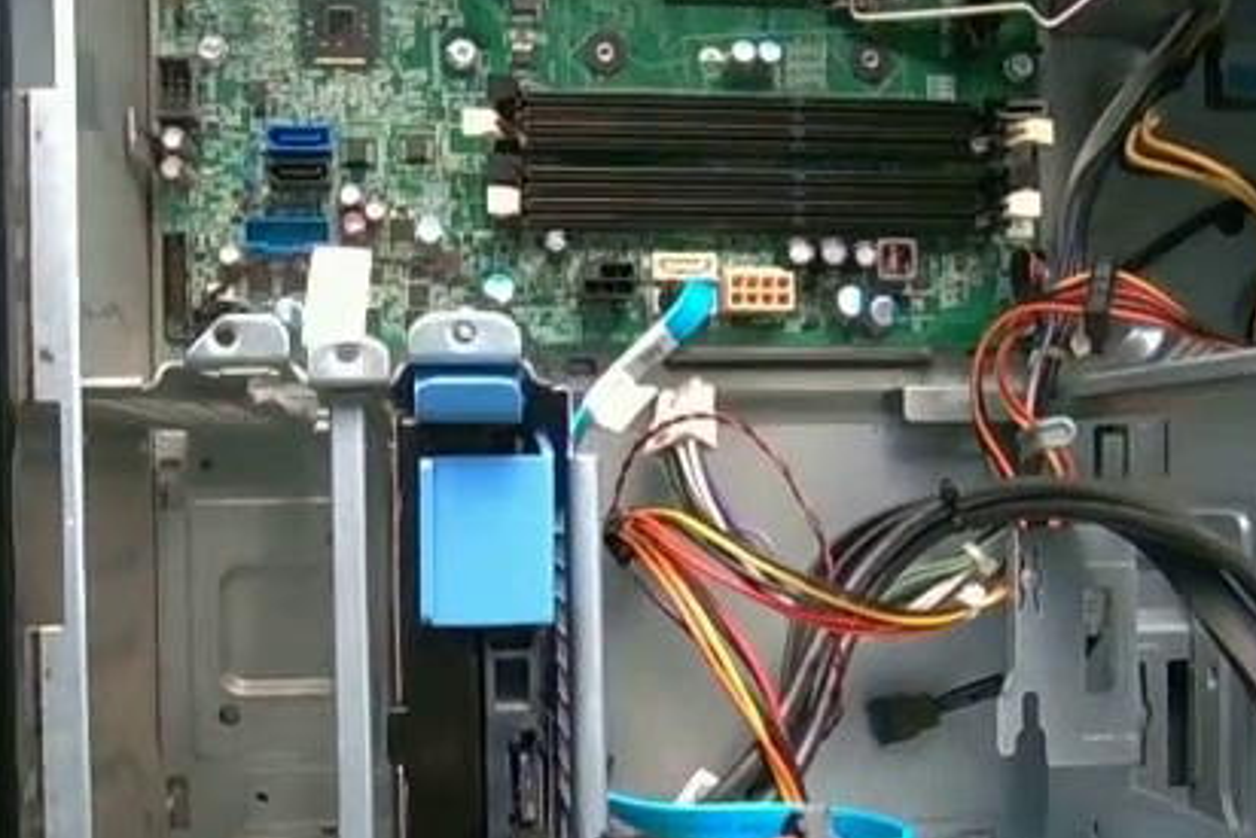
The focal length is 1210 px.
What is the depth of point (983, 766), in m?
0.355
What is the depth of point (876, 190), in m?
0.329
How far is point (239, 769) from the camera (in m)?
0.332
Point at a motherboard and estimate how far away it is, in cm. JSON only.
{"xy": [504, 28], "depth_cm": 32.5}
